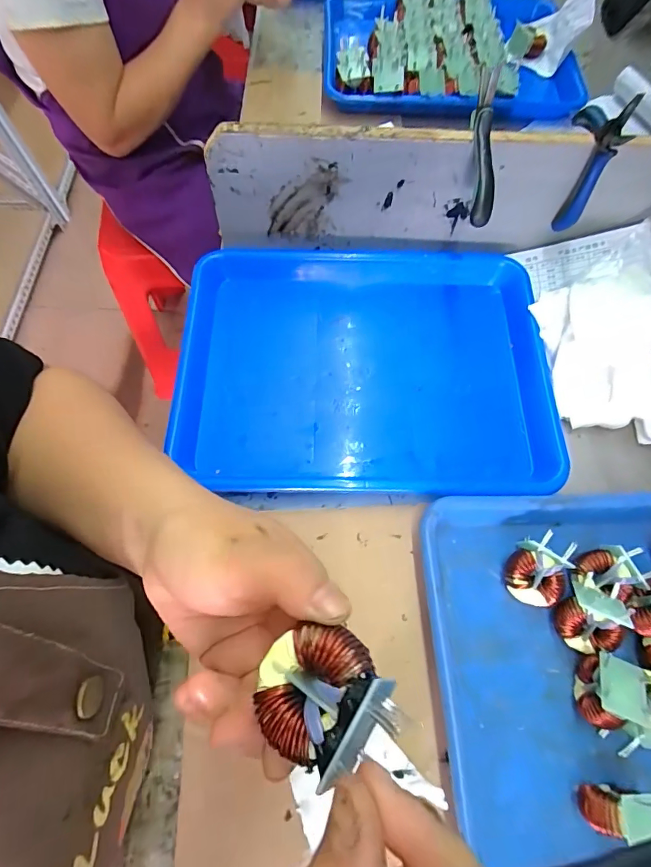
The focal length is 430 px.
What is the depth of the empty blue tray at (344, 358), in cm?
40.3
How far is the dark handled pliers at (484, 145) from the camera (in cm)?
34.4
